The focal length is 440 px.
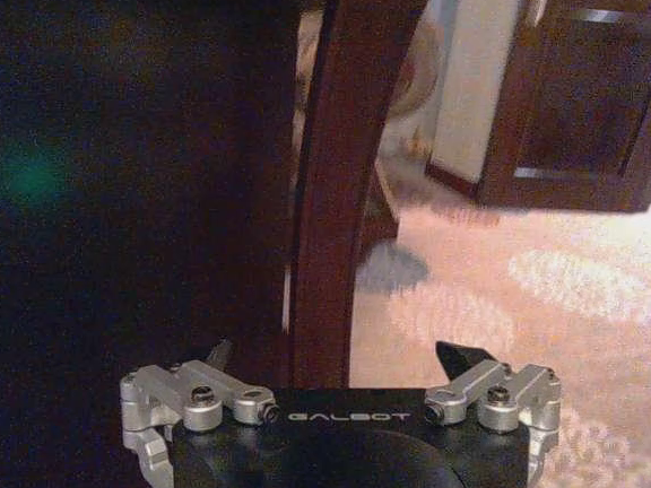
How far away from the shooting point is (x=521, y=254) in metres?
1.56

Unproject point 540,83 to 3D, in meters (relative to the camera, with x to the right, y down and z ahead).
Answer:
(0.891, -0.668, 1.849)

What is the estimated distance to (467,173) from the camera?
6.898ft

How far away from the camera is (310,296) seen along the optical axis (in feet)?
1.56

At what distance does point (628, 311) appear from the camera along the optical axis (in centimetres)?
127.0

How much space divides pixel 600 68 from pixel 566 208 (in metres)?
0.61

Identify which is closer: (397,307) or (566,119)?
(397,307)

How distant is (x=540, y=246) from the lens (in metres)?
1.64

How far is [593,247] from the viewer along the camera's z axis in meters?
1.68

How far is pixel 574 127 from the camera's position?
6.371 feet

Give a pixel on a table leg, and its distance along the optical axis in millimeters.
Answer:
[335,176], 421 millimeters

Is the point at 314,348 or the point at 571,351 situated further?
the point at 571,351

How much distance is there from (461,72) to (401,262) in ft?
4.03

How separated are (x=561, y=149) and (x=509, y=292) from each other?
39.53 inches

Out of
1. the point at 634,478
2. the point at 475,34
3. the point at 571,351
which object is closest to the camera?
the point at 634,478

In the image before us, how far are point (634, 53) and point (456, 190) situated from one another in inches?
34.75

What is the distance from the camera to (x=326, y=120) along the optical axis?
1.253 ft

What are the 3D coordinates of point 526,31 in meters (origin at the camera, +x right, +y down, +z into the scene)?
(0.790, -0.841, 1.758)
